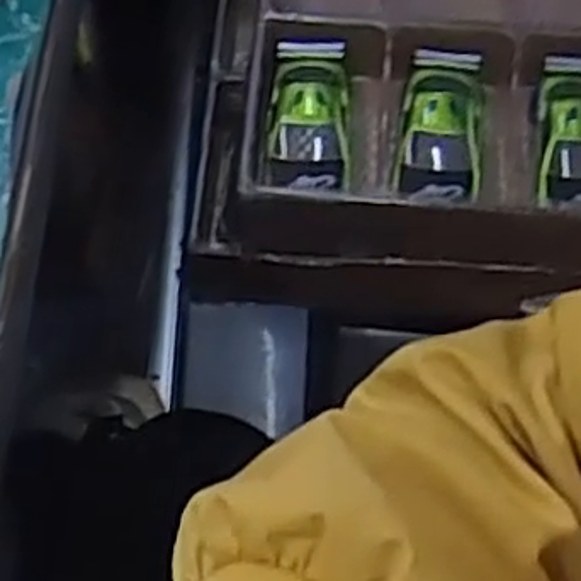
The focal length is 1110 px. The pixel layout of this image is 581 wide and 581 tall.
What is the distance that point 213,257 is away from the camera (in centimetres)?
66.2

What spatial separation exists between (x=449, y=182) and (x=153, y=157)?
2.905 ft

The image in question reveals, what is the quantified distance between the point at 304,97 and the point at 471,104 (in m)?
0.101

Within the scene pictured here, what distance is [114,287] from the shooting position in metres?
1.627

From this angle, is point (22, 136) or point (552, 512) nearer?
point (552, 512)

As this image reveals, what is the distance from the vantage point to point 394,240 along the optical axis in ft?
2.108

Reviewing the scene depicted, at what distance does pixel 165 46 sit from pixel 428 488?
1146mm

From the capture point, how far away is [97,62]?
1.314 metres

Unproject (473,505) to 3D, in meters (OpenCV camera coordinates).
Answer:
(0.049, 0.057, 0.294)

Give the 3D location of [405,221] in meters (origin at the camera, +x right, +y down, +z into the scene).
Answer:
(0.065, -0.039, 0.628)

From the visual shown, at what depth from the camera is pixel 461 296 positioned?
0.673 m

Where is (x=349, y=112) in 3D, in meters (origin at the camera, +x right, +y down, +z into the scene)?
(0.038, -0.114, 0.722)

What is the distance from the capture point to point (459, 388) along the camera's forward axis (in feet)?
1.071

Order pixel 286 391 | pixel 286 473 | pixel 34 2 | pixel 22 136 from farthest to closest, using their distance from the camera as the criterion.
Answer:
1. pixel 286 391
2. pixel 34 2
3. pixel 22 136
4. pixel 286 473

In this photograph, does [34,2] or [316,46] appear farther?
[316,46]

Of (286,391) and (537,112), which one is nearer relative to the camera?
(537,112)

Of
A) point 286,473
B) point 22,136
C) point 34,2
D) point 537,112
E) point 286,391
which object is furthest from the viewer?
point 286,391

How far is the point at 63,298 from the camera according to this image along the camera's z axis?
1606mm

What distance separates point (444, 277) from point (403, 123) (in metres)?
0.102

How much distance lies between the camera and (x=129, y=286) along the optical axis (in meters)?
1.632

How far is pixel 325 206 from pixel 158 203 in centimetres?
94.8

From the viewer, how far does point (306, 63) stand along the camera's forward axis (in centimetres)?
71.5

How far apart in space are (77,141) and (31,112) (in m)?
0.995
